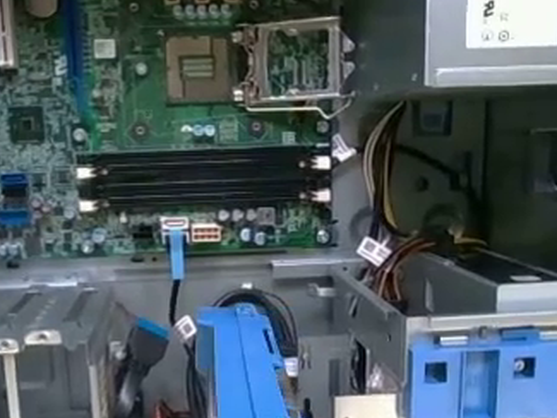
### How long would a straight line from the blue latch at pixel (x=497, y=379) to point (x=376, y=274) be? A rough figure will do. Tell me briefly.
About 13 cm apart.

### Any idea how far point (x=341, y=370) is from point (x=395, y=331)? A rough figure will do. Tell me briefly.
Straight line: 10 cm.

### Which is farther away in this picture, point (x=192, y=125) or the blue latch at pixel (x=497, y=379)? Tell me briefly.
Point (x=192, y=125) is the more distant one.

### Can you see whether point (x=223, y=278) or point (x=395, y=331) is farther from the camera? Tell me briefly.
That would be point (x=223, y=278).

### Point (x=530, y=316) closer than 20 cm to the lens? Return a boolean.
False

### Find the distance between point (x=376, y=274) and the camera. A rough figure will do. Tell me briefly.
Close to 44 cm.

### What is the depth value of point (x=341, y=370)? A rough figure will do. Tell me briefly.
It's about 43 cm away.

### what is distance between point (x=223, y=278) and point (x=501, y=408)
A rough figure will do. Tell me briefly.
Estimated: 21 cm.

